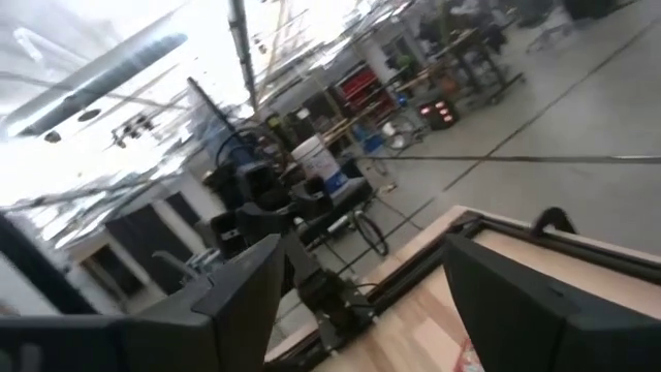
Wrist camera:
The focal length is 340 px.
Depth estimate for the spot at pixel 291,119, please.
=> 190.8 in, roughly.
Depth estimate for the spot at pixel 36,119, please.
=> 129.7 in, roughly.
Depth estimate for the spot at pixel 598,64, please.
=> 130.7 in, roughly.
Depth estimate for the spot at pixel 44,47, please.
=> 117.0 in, roughly.
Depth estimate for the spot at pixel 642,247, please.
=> 56.0 in, roughly.
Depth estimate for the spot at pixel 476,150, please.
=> 135.5 in, roughly.
